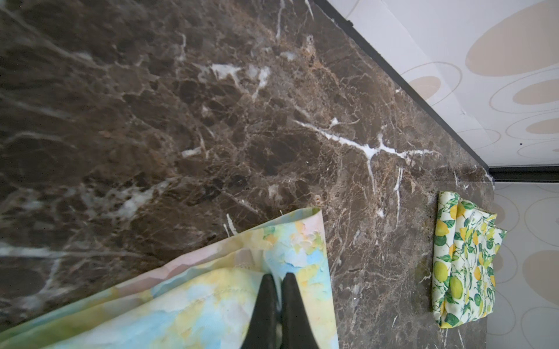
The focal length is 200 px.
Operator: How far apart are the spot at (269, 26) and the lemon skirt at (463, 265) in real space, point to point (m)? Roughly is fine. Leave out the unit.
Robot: 0.38
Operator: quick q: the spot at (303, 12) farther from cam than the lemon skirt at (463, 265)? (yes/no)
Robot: No
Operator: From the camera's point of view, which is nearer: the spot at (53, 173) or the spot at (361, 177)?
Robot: spot at (53, 173)
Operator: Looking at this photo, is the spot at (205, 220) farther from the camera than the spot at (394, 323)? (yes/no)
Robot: No
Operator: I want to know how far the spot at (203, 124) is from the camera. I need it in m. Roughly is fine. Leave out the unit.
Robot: 0.12
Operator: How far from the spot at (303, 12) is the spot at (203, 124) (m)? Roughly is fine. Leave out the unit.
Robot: 0.13
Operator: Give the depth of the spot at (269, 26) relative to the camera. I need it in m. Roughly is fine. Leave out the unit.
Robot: 0.15
